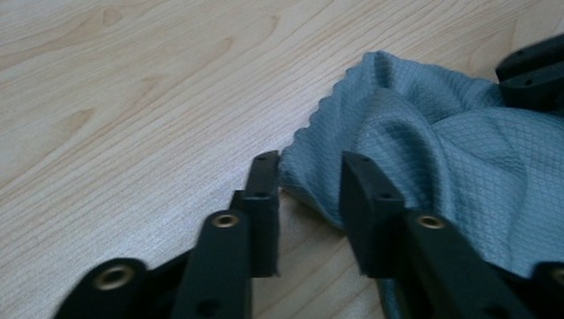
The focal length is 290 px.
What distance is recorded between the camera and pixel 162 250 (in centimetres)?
11.3

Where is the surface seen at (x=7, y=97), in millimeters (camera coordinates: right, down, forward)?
(-136, -31, 142)

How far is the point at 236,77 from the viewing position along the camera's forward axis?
0.155 m

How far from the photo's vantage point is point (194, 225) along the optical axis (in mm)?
119

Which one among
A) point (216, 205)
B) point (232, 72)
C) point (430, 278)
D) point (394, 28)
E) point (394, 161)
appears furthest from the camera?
point (394, 28)

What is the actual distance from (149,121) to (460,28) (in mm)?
195

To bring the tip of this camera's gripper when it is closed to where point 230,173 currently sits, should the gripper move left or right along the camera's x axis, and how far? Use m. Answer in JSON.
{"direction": "left", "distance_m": 0.033}

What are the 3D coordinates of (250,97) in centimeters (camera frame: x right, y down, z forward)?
(-1.6, -3.2, 15.0)

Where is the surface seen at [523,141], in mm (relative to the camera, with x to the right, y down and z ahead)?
(95, -7, 113)

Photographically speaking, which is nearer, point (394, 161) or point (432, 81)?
point (394, 161)

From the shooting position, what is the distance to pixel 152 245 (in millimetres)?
114

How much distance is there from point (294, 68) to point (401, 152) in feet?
0.274

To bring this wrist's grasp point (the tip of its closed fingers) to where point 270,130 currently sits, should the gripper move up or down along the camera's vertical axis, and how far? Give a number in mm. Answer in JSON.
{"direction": "up", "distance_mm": 22}

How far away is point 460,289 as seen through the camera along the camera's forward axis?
0.050 metres

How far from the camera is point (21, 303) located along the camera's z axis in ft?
0.338

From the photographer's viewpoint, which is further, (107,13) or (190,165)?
(107,13)

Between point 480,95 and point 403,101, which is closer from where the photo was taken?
point 403,101

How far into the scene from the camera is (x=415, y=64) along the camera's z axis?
14.3cm

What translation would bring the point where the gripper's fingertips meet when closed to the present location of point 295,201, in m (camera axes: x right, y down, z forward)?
(-0.004, 0.009, 0.001)

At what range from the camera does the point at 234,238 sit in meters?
0.063

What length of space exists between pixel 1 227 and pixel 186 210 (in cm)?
7.2

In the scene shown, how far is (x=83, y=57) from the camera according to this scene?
0.156 meters

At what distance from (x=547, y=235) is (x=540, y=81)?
2.96 inches

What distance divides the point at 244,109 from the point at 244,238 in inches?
3.69

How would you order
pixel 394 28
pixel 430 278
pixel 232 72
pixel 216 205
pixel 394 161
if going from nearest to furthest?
pixel 430 278, pixel 394 161, pixel 216 205, pixel 232 72, pixel 394 28

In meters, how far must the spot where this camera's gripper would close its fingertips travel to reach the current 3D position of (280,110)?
0.048
